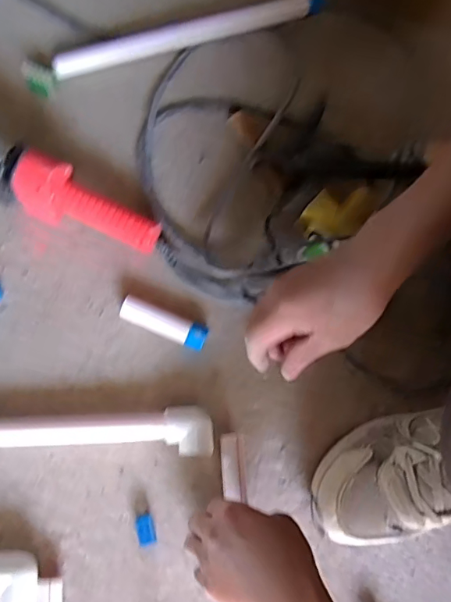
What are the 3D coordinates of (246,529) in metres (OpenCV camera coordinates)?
(0.018, 0.194, 0.379)

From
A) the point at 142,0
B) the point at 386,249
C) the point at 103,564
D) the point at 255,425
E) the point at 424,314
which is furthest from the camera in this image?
the point at 142,0

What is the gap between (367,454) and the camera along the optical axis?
48.2 centimetres

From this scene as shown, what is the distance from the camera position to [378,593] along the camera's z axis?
48.4 centimetres

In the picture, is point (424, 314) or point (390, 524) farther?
point (424, 314)

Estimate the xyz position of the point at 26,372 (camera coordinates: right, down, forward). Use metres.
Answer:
(-0.226, 0.082, 0.503)

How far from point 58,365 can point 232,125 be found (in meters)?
0.371

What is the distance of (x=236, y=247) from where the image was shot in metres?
0.593

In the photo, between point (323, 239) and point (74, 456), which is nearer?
point (74, 456)

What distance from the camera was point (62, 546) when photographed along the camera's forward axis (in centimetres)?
45.0

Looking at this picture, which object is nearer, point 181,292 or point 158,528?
point 158,528

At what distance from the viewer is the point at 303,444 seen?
52.1cm

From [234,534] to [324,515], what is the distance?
0.128 meters

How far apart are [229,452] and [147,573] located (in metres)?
0.153

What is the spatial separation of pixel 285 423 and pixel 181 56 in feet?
1.629

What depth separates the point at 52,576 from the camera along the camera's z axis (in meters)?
0.434

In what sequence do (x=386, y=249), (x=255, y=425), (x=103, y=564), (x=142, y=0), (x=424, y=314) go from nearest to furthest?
(x=386, y=249) < (x=103, y=564) < (x=255, y=425) < (x=424, y=314) < (x=142, y=0)

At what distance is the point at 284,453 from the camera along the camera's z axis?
0.516 m

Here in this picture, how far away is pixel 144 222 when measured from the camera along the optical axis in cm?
53.3

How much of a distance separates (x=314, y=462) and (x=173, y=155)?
0.414 metres

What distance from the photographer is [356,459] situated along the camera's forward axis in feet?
1.587

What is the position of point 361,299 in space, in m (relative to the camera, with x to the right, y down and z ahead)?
(0.109, 0.002, 0.401)

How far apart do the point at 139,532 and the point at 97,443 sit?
10.3cm
